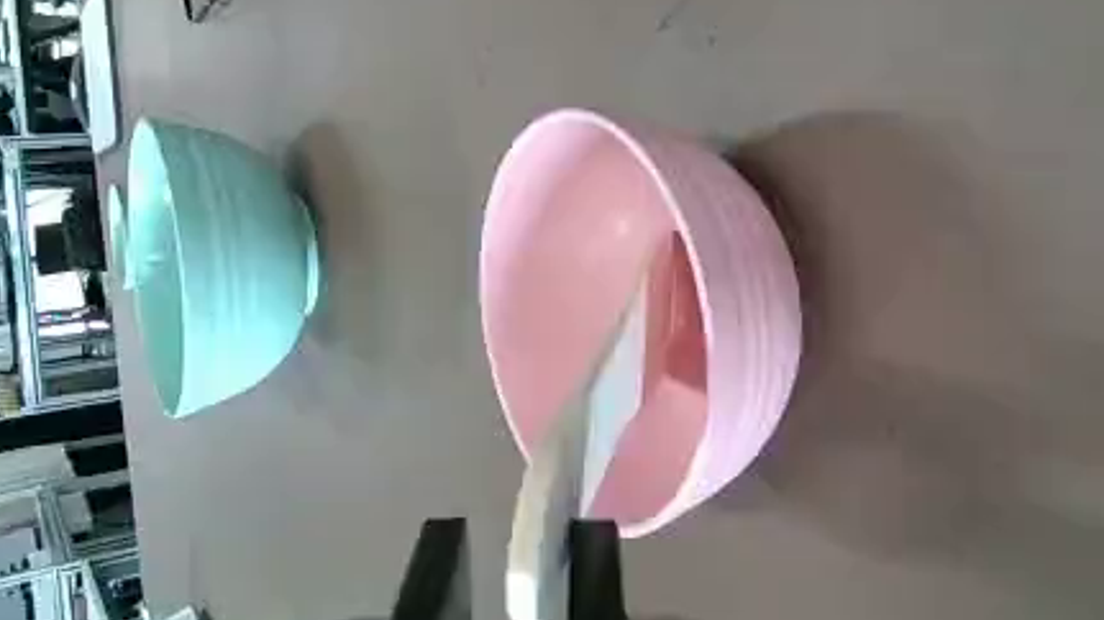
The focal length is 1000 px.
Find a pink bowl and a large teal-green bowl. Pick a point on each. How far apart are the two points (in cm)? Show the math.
Pink bowl: pixel (587, 195), depth ≈ 31.8 cm
Large teal-green bowl: pixel (224, 275), depth ≈ 59.1 cm
Offset across the image ≈ 21.8 cm
Depth offset = 59.1 − 31.8 = 27.3 cm
Straight-line distance = √(offset across the image² + depth offset²) = √(21.8² + 27.3²) = 34.9 cm
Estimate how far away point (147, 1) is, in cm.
113.4
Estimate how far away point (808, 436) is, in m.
0.28
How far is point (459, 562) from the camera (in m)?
0.15
